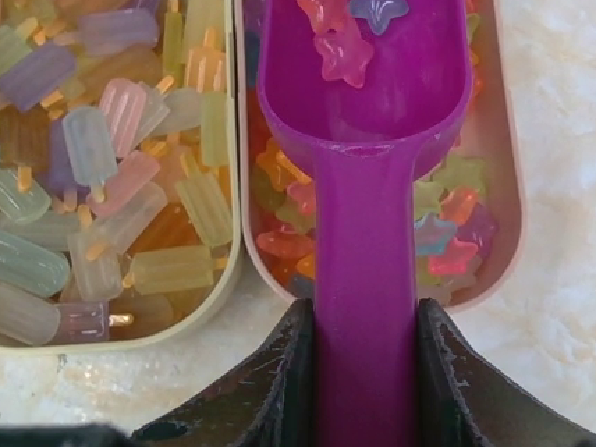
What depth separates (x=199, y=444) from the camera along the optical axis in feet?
0.229

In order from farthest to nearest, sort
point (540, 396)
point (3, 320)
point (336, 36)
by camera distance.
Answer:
1. point (540, 396)
2. point (3, 320)
3. point (336, 36)

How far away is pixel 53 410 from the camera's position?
0.768 ft

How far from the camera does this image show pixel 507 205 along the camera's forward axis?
21.6cm

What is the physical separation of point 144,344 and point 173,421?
0.388ft

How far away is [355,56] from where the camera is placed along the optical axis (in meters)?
0.183

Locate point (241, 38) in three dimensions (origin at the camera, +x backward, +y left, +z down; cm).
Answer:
(-21.9, 1.9, -6.5)

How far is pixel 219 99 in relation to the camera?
22.3 cm

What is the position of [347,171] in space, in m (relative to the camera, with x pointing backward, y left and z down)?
(-0.141, -0.012, -0.012)

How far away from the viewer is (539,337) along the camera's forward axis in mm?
243

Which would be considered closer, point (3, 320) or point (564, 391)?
point (3, 320)

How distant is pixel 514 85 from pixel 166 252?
169 mm

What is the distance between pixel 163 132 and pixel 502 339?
0.513 feet

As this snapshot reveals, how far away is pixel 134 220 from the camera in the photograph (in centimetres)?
22.3

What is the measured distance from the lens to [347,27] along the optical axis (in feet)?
0.614

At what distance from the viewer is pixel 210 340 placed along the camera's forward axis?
24.1 centimetres

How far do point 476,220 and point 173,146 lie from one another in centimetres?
11.7

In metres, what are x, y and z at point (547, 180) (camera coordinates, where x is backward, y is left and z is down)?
(-0.258, -0.112, -0.020)

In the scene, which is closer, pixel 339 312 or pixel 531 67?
pixel 339 312

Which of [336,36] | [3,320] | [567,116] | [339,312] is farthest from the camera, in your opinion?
[567,116]

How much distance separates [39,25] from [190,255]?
9.9 centimetres

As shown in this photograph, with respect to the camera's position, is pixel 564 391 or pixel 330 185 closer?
pixel 330 185

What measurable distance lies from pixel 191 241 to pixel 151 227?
0.015m
